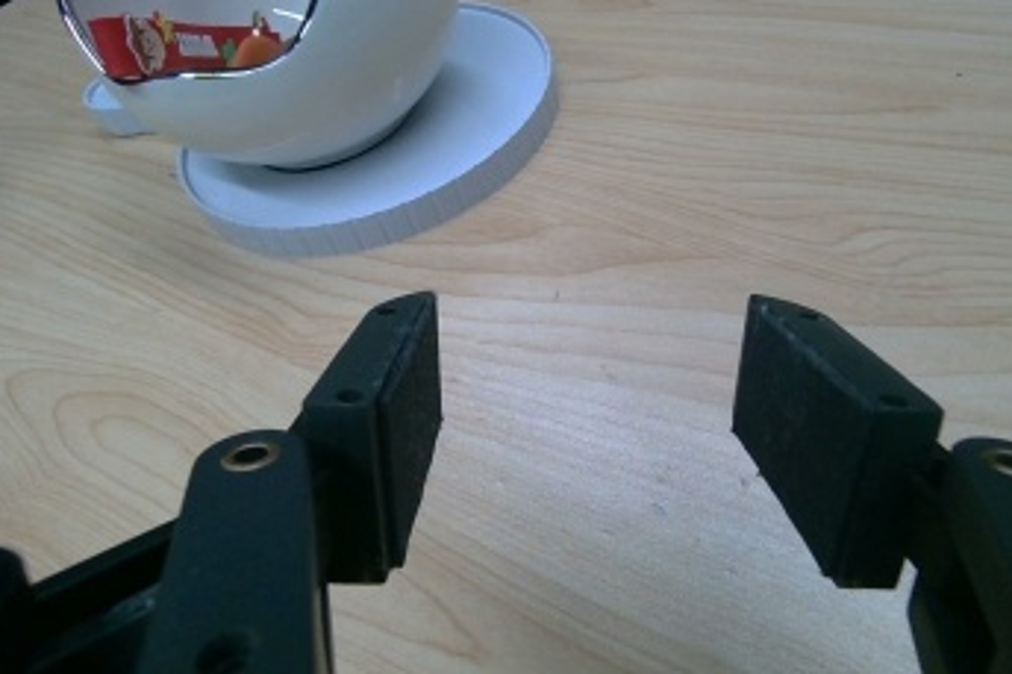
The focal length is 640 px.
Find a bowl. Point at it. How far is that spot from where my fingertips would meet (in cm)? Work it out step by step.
Where the fingertips would meet: at (587, 357), depth ~ 11.2 cm
Bowl: at (289, 107), depth ~ 20.4 cm
Ahead = object depth - fingertip depth = 20.4 - 11.2 = 9.2 cm
Right of the fingertips ~ -8.8 cm
Down from the fingertips ~ -7.5 cm
Total distance = sqrt(ahead**2 + right**2 + down**2) = sqrt(9.2**2 + (-8.8)**2 + (-7.5)**2) = 14.8 cm
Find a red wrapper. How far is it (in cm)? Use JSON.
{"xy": [151, 48], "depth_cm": 20.5}
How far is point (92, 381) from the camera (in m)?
0.221
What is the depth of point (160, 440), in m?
0.200
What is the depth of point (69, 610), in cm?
6.2
